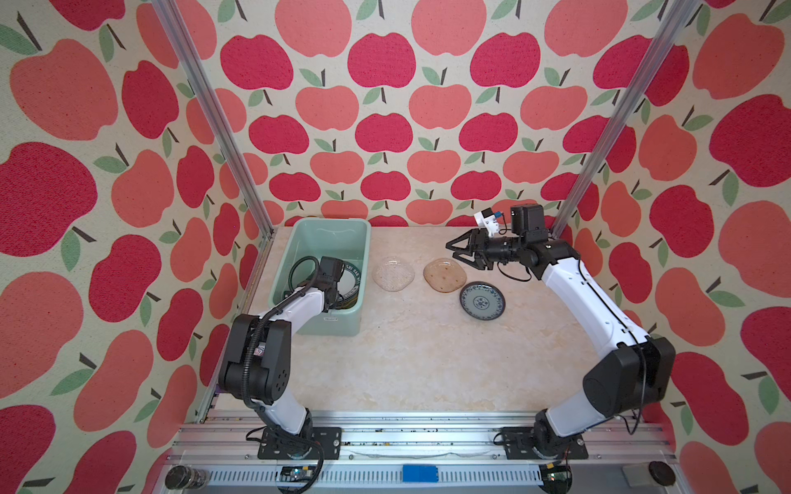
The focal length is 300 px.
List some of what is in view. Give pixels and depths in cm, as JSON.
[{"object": "brown tinted glass plate", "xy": [446, 275], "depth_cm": 109.4}, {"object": "clear glass plate", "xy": [393, 274], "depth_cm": 109.6}, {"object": "blue floral ceramic plate", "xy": [482, 300], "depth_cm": 102.2}]
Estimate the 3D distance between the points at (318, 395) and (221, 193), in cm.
69.3
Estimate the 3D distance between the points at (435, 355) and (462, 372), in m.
0.09
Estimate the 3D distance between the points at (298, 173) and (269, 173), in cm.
10.6
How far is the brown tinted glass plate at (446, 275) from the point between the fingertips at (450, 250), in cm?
33.7
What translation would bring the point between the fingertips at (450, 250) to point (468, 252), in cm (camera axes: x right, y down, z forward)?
2.7, 0.6, -7.9
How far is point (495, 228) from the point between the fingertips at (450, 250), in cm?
12.1
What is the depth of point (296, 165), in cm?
104.9
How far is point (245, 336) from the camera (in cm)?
48.4
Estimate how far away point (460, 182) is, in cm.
111.6
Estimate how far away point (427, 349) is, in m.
0.92
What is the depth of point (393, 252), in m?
1.18
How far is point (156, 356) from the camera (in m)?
0.69
